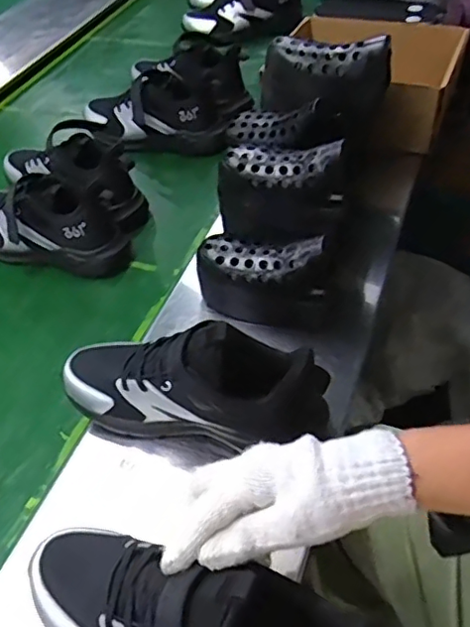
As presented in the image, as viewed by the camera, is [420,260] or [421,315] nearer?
[421,315]

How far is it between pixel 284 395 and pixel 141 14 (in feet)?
4.334

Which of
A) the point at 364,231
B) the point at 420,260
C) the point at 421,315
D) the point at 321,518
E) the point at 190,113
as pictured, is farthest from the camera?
the point at 420,260

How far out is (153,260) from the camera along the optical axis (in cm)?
78.5

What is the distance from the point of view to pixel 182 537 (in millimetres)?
364

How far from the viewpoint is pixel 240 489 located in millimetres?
356

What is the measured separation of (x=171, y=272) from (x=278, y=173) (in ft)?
0.731

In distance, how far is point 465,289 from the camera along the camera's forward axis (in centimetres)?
111.9

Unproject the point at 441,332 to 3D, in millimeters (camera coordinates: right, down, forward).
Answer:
(361, 34, 1012)

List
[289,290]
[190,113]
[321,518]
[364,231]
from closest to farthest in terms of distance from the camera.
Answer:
1. [321,518]
2. [289,290]
3. [364,231]
4. [190,113]

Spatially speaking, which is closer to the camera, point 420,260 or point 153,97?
point 153,97

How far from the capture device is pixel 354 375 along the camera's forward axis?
24.10 inches

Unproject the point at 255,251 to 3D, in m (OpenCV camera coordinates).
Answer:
(0.021, -0.064, 0.597)

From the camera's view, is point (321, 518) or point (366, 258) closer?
point (321, 518)

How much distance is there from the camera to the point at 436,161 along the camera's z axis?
1.107 meters

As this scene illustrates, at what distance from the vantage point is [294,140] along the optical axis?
2.172ft

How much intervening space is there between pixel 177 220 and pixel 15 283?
0.251 m

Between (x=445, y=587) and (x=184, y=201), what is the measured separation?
0.640m

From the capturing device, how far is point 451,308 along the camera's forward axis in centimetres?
105.5

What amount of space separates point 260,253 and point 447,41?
61.3cm

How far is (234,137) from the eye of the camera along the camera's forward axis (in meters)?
0.701

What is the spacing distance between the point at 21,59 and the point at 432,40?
3.113 feet

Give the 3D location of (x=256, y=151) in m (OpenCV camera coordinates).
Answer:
(0.023, -0.176, 0.630)
